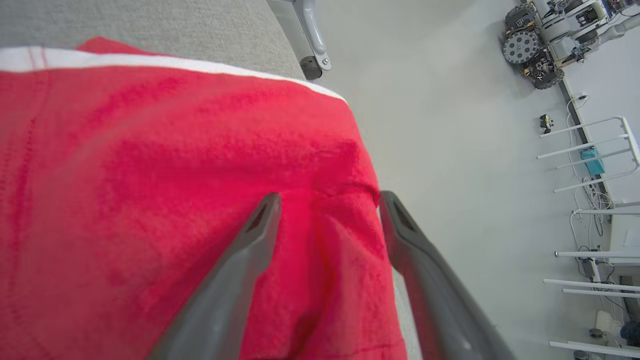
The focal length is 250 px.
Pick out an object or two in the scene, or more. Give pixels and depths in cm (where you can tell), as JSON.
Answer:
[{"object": "wheeled machine", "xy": [535, 47], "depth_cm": 161.9}, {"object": "castor leg", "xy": [313, 45]}]

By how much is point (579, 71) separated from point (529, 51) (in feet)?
2.867

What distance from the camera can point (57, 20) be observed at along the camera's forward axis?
0.123m

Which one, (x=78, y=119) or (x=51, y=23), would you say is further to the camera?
(x=51, y=23)

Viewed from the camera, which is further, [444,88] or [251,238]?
[444,88]

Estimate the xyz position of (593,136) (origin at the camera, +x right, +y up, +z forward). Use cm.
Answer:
(237.6, 37.4, 202.7)

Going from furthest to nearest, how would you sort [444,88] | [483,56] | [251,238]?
1. [483,56]
2. [444,88]
3. [251,238]

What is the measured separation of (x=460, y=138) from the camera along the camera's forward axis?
1.221 metres

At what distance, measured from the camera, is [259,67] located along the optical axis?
0.193 m

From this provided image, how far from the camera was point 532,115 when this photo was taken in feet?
6.099

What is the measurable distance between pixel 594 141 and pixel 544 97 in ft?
1.854

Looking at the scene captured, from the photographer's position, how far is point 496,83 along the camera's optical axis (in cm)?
165.1

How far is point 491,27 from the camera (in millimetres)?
1848

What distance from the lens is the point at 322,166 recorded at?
5.86 inches

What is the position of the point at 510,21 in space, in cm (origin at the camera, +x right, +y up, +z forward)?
(147.2, 121.0, 182.5)

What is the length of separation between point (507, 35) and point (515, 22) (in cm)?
14.2

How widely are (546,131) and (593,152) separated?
22.97 inches

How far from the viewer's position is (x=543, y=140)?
1862mm
